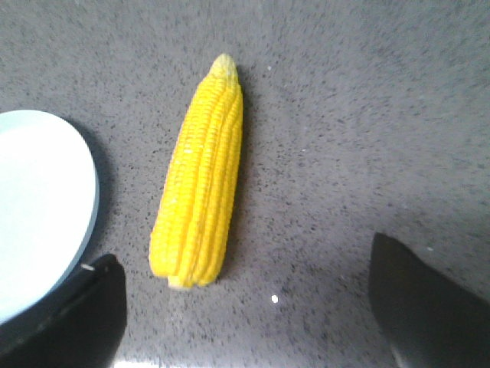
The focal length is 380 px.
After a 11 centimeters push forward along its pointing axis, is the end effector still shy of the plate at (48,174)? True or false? True.
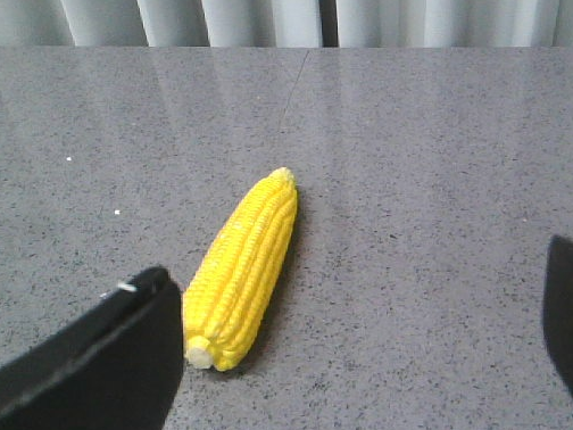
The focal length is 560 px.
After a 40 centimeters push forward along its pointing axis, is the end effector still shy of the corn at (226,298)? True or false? False.
